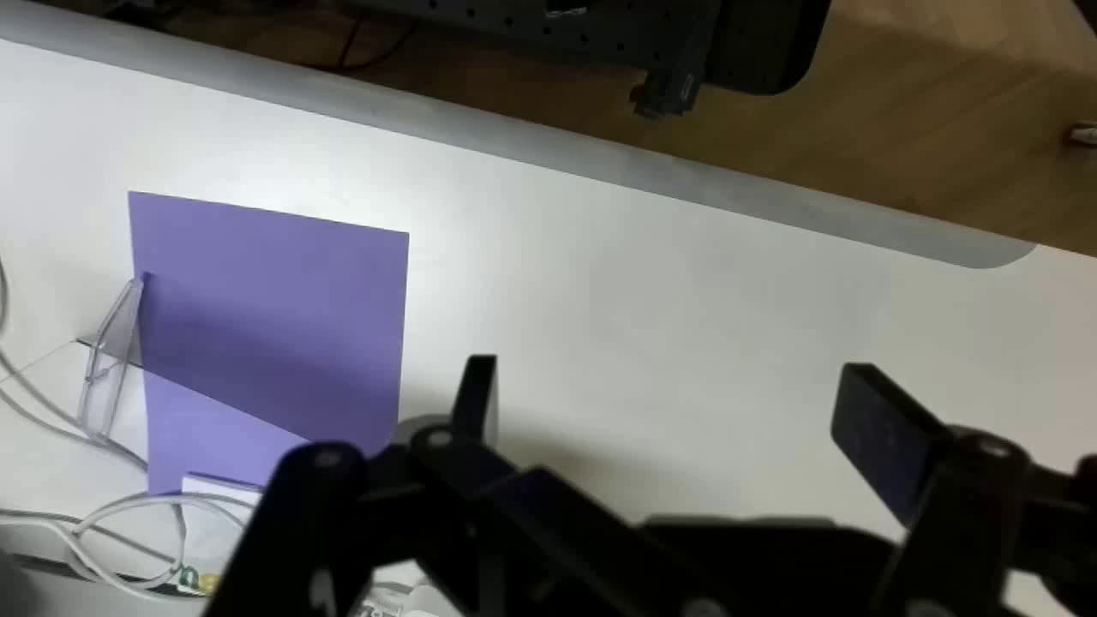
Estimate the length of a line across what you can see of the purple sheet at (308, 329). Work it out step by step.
Physical span ≈ 26.3 cm
Endpoints: (141, 342), (402, 323)
Span in the image = √((402 - 141)² + (342 - 323)²) = 262 px
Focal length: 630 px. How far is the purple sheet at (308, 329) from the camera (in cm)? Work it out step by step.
Distance = focal length × physical span / span in the image = 630 × 26.3 / 262 = 63.2 cm
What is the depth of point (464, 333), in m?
0.61
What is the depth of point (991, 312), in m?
0.60
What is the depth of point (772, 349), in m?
0.61
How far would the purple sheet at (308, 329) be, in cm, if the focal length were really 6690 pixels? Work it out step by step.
Distance = focal length × physical span / span in the image = 6690 × 26.3 / 262 = 671.6 cm
